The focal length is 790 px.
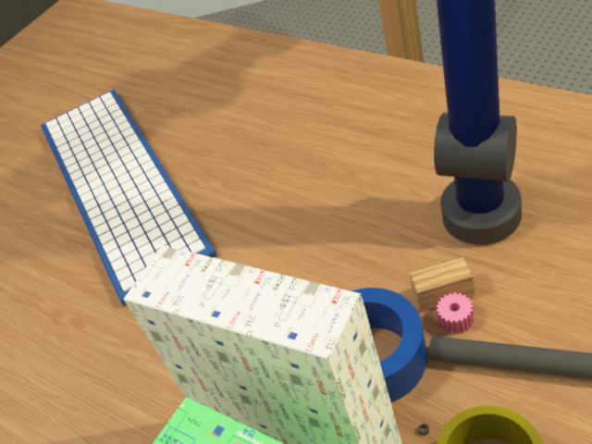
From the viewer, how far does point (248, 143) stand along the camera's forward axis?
43.98 inches

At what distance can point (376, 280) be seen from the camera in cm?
89.8

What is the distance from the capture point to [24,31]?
4.910ft

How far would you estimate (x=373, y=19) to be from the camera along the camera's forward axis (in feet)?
9.665

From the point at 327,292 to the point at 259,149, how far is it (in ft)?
1.854

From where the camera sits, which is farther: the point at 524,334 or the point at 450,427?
the point at 524,334

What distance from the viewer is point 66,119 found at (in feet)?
4.046

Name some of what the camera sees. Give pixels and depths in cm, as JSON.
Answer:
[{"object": "gear", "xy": [455, 313], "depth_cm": 81.7}]

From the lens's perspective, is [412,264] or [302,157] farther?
[302,157]

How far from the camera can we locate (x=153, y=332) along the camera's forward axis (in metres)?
0.630

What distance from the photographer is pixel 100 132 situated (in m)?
1.188

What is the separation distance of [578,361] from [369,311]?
0.212 metres

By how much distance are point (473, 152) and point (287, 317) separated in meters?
0.349

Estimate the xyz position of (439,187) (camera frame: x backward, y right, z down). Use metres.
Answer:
(-0.975, 0.179, -0.043)

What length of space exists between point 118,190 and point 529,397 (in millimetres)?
612

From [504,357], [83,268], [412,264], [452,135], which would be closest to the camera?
[504,357]

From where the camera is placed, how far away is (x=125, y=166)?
1122mm

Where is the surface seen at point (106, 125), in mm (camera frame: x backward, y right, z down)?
(-1197, -288, -147)
